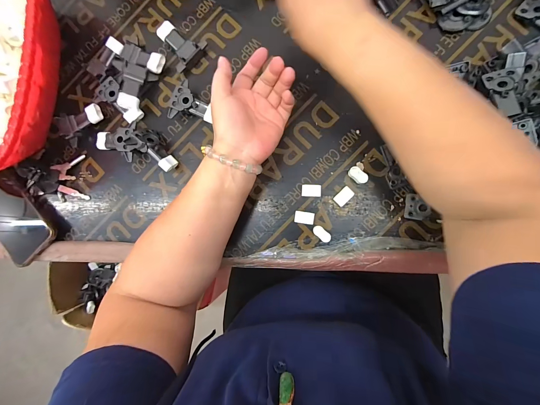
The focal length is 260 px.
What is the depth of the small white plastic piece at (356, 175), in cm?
34.5
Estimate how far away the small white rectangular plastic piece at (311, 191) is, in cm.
35.4
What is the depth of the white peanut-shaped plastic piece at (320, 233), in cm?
34.7
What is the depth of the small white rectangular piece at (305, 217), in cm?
35.4
